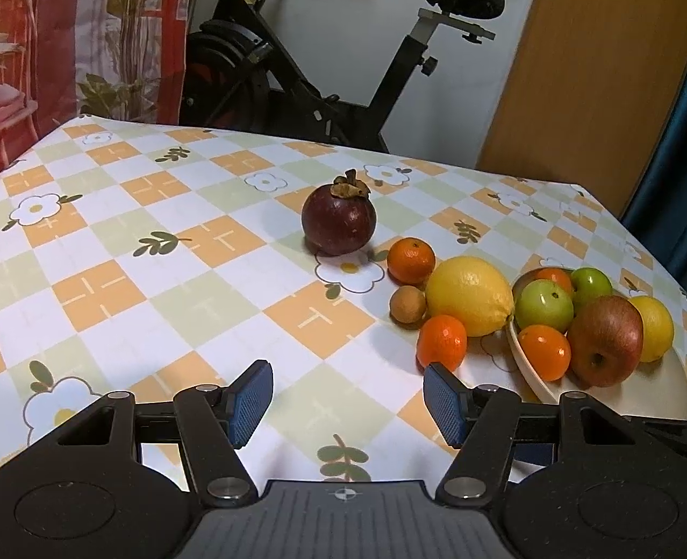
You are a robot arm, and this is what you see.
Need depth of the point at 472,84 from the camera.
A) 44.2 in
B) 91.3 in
A

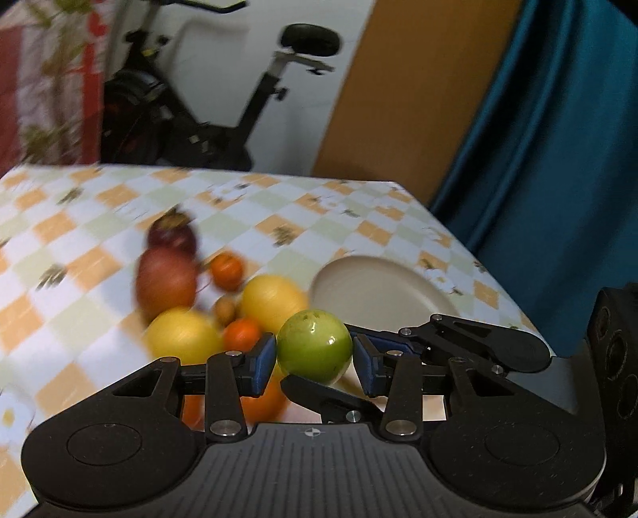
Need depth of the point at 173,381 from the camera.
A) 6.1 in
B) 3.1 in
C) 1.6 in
B

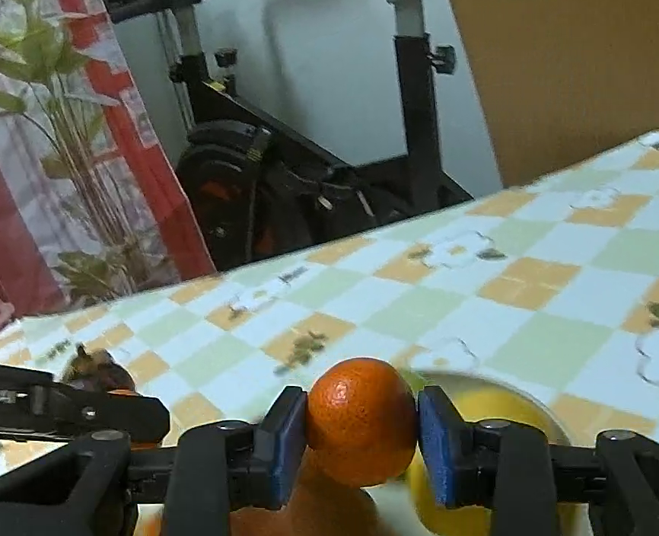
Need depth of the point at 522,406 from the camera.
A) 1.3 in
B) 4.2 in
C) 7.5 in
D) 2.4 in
C

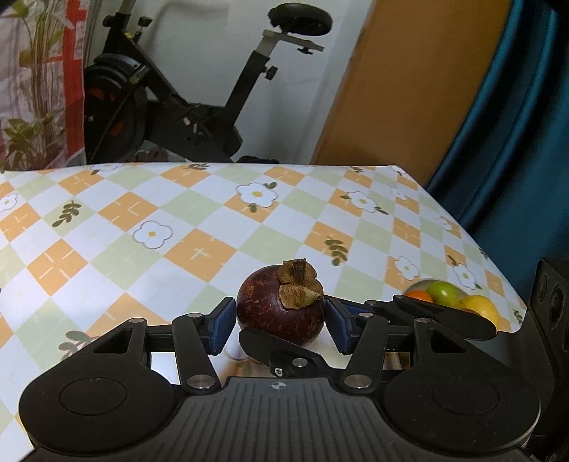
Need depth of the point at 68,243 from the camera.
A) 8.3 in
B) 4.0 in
A

